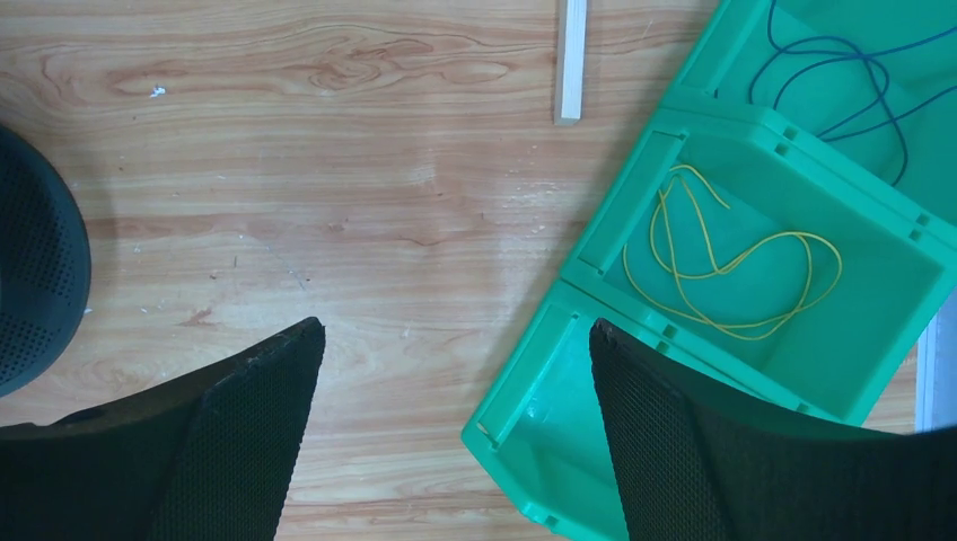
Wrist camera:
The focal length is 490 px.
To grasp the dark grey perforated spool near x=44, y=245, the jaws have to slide left.
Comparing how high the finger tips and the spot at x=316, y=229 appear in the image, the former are lower.
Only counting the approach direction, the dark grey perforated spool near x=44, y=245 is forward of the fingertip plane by 12.2 centimeters.
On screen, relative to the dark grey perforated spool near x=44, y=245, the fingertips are lower.
